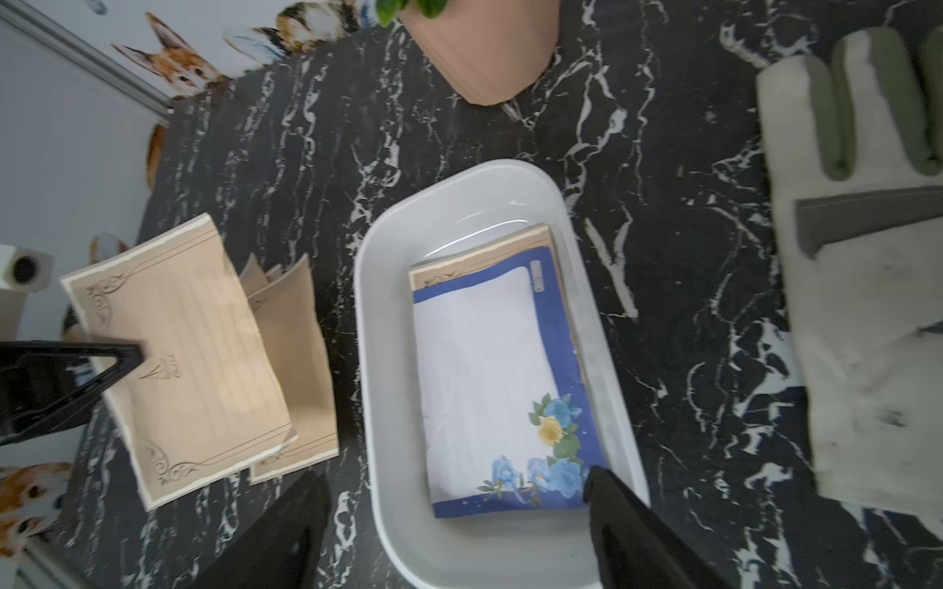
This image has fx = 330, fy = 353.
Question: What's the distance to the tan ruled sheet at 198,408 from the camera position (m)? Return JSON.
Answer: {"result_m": 0.260}

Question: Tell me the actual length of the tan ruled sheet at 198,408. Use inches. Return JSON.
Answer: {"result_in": 7.2}

